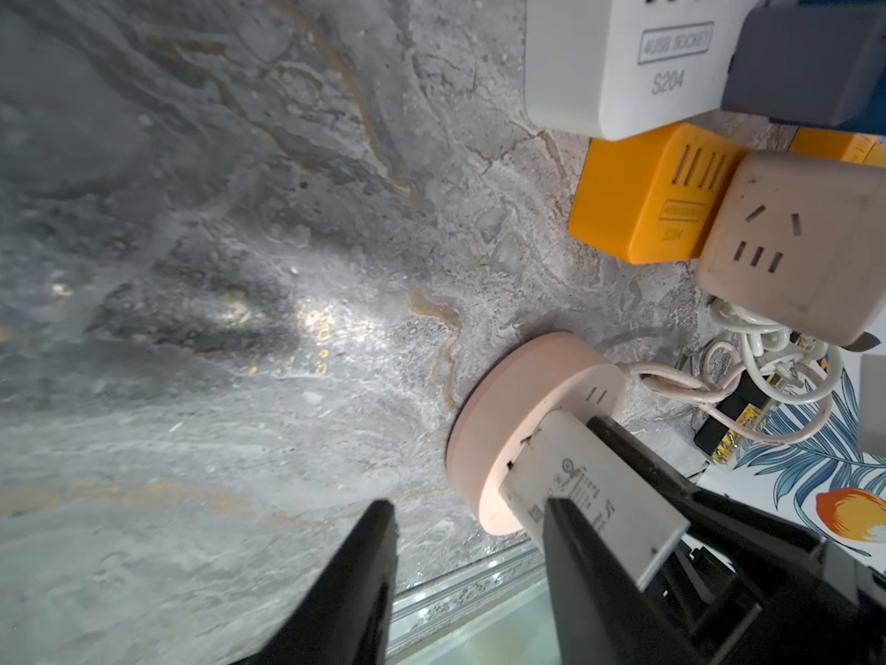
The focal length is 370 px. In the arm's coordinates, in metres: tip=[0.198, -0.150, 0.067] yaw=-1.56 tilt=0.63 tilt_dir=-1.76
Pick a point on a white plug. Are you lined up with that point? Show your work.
White plug: pixel (627, 63)
Going straight down, the gripper lands at: (377, 383)
Gap right in the picture ≈ 0.070 m
Gap up in the picture ≈ 0.092 m
Picture right, in the arm's axes = (cos(yaw), sin(yaw)) = (cos(-1.56), sin(-1.56)) = (0.011, -1.000)
Picture up, in the arm's axes = (-sin(yaw), cos(yaw)) = (1.000, 0.011)
Move = gap right · picture right + gap up · picture up = 0.070 · (0.011, -1.000) + 0.092 · (1.000, 0.011) = (0.093, -0.069) m
Target = tip + move = (0.198, -0.150) + (0.093, -0.069) = (0.291, -0.219) m
Distance to move = √(0.093² + (-0.069)²) = 0.116 m
Lined up (within 0.02 m)? 0.116 ≥ 0.02, so no
